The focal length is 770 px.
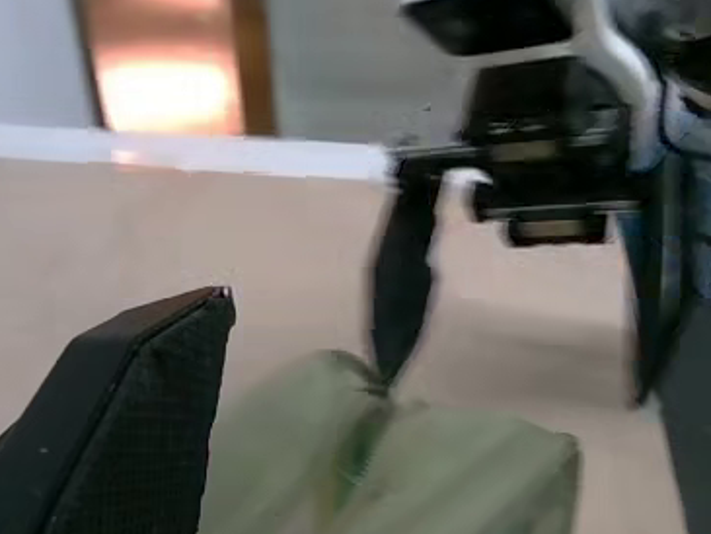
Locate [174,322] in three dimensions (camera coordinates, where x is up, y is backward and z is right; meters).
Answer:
(-0.006, -0.087, -0.020)

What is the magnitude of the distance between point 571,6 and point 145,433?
19.7 centimetres

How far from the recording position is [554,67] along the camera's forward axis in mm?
249

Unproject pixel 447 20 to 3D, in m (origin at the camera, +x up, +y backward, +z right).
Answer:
(0.073, -0.225, 0.028)

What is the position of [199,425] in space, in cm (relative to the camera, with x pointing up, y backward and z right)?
(-1.9, -9.2, -1.8)

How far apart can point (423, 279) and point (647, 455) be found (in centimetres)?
18.3

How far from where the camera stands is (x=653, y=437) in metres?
0.389

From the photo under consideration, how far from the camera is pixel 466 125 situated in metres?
0.262

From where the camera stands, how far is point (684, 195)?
0.269m

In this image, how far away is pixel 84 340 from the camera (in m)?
0.080

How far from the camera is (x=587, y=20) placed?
233mm

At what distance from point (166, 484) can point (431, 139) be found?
0.215 m

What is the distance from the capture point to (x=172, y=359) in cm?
8.4

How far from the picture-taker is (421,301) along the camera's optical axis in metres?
0.278

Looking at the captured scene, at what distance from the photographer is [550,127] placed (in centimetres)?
24.6

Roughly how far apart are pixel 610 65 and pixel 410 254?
0.315 feet
